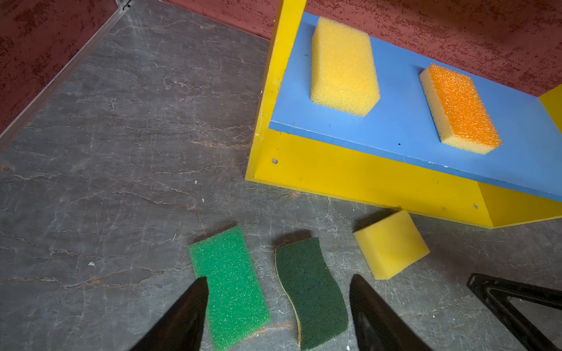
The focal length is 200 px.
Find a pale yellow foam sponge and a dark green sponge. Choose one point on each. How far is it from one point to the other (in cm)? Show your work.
Pale yellow foam sponge: pixel (344, 84), depth ≈ 20.5 cm
Dark green sponge: pixel (309, 284), depth ≈ 25.5 cm
Gap across the image ≈ 22.2 cm
Depth gap = 25.5 - 20.5 = 5.0 cm
Total distance = sqrt(gap across the image^2 + depth gap^2) = sqrt(22.2^2 + 5.0^2) = 22.8 cm
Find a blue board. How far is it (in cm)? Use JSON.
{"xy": [395, 133], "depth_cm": 23.3}
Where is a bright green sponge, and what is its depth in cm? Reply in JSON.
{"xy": [237, 306], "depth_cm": 23.1}
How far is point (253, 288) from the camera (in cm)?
24.2
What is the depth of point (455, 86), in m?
0.269
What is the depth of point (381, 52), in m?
0.298
